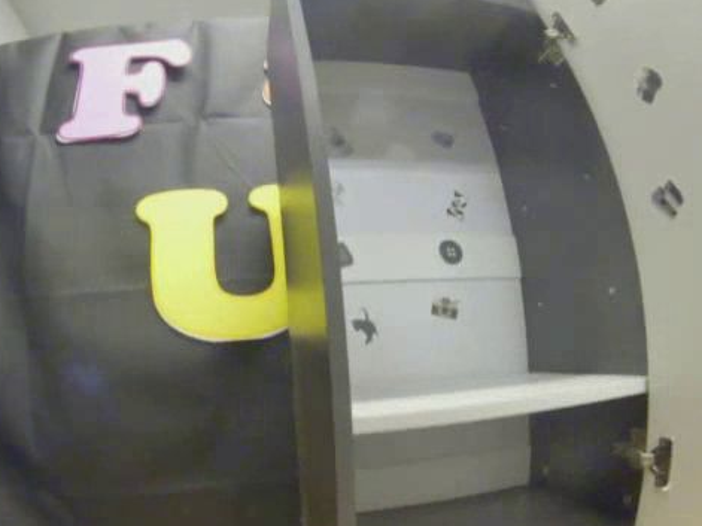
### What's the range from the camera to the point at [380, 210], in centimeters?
about 74.6 cm

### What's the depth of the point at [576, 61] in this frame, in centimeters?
about 53.8 cm

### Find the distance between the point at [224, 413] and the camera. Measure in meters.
about 0.737 m

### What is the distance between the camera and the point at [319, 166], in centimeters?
about 41.9 cm

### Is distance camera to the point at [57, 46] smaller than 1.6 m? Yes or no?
yes

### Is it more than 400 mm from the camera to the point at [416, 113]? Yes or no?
yes

